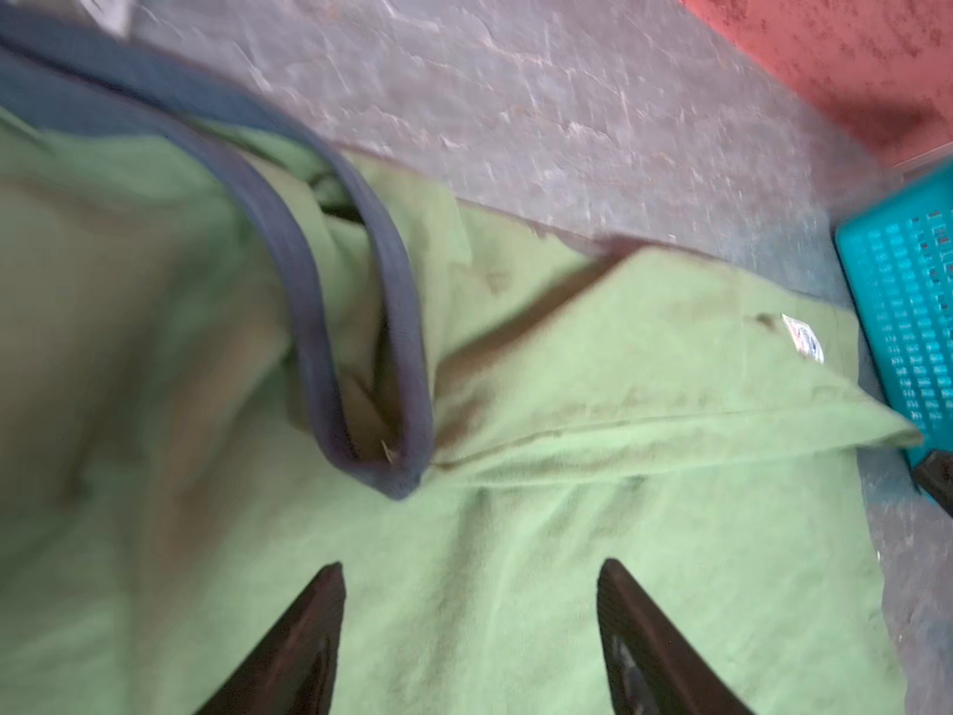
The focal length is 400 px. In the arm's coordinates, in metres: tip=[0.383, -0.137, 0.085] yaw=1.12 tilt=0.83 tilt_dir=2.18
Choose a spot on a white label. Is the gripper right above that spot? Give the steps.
White label: pixel (802, 333)
Spot straight below the gripper: (379, 535)
Error right in the picture ≈ 0.352 m
Error up in the picture ≈ 0.119 m
Picture right, in the arm's axes = (cos(yaw), sin(yaw)) = (cos(1.12), sin(1.12)) = (0.436, 0.900)
Picture up, in the arm's axes = (-sin(yaw), cos(yaw)) = (-0.900, 0.436)
Move = error right × picture right + error up × picture up = 0.352 × (0.436, 0.900) + 0.119 × (-0.900, 0.436) = (0.046, 0.369) m
Goal = tip + move = (0.383, -0.137) + (0.046, 0.369) = (0.429, 0.232) m
Length of the move = √(0.046² + 0.369²) = 0.372 m
Lined up (within 0.02 m)? 0.372 ≥ 0.02, so no
